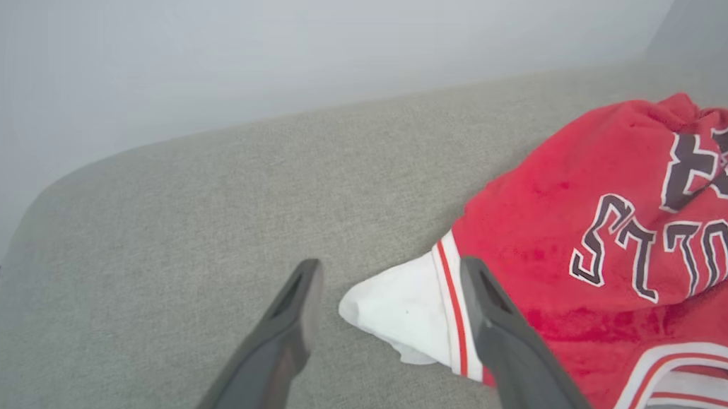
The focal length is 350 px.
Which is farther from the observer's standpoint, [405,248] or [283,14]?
[283,14]

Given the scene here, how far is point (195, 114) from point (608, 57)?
744 millimetres

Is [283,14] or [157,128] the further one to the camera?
[157,128]

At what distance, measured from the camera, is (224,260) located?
11.30 inches

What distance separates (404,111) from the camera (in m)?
0.386

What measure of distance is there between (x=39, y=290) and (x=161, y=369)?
0.478 ft

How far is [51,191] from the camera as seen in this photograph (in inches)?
14.73

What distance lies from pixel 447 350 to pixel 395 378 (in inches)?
2.06

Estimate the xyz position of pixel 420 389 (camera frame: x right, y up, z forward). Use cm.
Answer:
(3.6, -12.0, 22.0)

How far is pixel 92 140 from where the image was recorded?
528mm

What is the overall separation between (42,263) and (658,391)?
49.0 cm

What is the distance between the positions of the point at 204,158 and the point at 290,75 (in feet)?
0.678

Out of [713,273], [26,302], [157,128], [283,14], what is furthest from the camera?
[157,128]

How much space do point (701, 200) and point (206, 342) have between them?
0.347 m

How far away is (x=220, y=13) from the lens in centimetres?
42.4

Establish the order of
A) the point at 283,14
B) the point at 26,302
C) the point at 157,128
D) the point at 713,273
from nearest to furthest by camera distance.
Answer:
the point at 713,273 < the point at 26,302 < the point at 283,14 < the point at 157,128

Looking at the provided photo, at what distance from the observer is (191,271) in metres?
0.284

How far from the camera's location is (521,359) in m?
0.068

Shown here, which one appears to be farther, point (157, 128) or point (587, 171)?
point (157, 128)

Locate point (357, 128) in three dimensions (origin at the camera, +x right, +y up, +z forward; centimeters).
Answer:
(-0.7, 8.0, 37.3)

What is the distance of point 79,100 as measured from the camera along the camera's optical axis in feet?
1.556

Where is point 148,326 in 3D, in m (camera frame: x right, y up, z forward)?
(-0.156, -0.089, 0.261)

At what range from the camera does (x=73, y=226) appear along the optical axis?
333 mm
